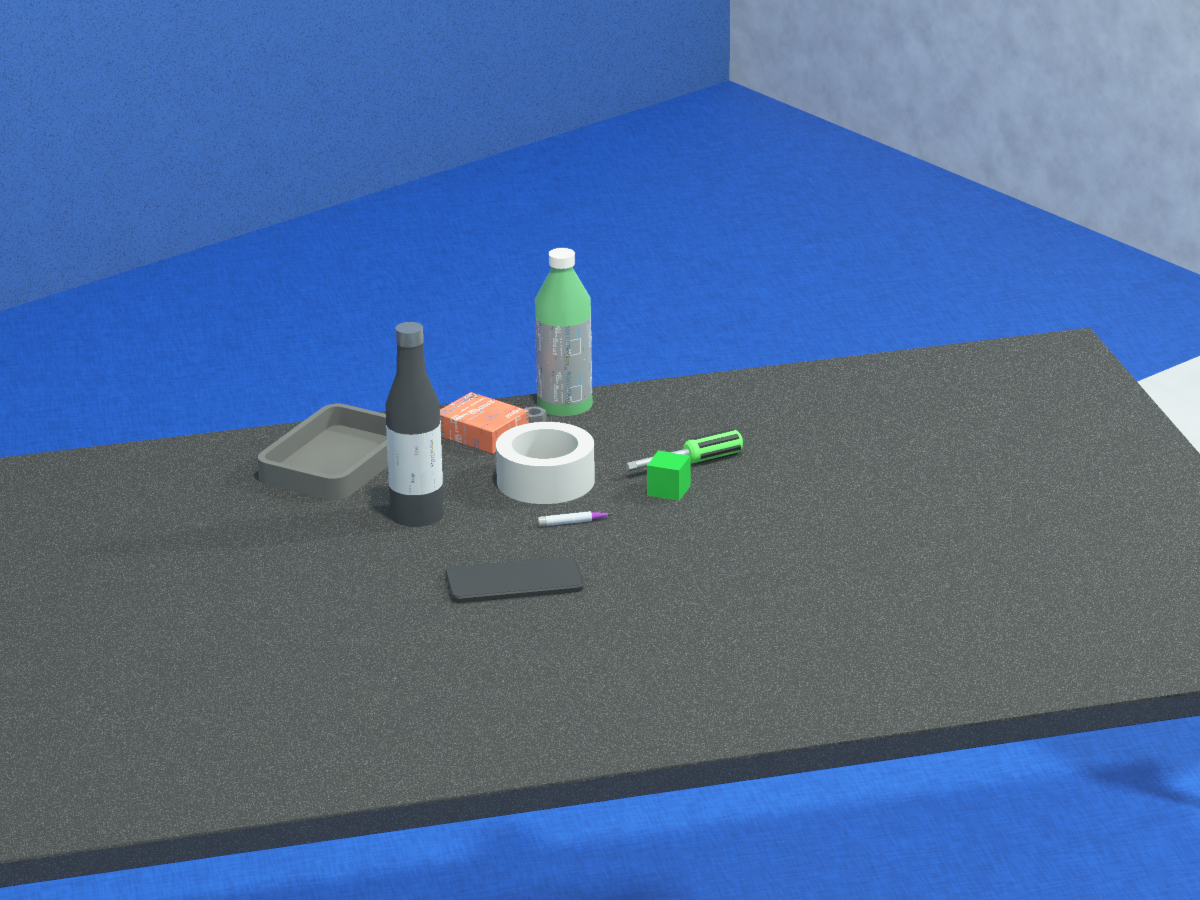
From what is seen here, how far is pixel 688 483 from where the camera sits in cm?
411.2

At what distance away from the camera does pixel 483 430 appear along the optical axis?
165.06 inches

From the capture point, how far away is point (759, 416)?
4276 millimetres

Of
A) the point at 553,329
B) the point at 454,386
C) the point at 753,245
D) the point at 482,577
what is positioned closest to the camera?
the point at 482,577

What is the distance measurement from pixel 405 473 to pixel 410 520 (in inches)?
2.31

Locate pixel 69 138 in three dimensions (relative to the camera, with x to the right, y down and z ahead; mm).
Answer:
(-965, -567, 6600)

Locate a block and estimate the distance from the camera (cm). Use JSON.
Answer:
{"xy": [668, 475], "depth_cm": 407.9}

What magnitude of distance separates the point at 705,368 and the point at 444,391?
18.22 inches

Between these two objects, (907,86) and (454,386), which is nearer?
(454,386)

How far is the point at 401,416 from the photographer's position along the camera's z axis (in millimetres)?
3981

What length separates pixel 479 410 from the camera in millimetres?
4234

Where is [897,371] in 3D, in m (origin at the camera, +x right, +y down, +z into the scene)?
(0.359, -0.095, 4.380)

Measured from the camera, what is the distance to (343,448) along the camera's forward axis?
4.210m

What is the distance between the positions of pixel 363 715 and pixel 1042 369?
1.106m

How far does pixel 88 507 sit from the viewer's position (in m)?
4.094

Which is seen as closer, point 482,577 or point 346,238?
point 482,577

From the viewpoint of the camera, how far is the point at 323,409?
4.247 metres

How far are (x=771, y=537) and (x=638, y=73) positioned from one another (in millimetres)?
3551

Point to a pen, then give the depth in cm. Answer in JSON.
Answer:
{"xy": [570, 518], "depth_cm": 403.7}
